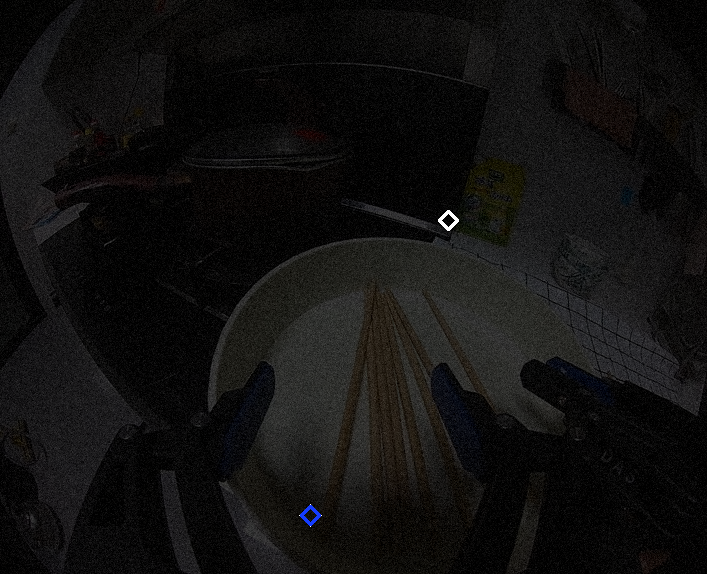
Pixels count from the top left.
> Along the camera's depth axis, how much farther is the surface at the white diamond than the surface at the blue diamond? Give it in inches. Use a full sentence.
The extra depth of the surface at the white diamond over the surface at the blue diamond is 14.2 inches.
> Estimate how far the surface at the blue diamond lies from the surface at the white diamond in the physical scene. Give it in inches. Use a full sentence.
The surface at the white diamond and the surface at the blue diamond are 19.6 inches apart.
